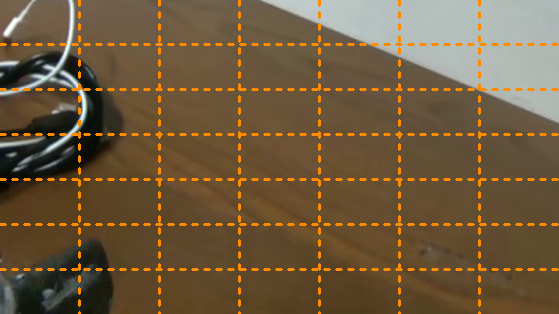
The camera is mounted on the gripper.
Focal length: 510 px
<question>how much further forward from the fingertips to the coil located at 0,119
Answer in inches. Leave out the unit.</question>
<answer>8.8</answer>
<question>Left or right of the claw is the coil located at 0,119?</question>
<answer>left</answer>
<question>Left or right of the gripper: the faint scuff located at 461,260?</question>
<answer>right</answer>
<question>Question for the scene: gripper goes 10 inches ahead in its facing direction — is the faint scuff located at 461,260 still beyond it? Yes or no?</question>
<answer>no</answer>
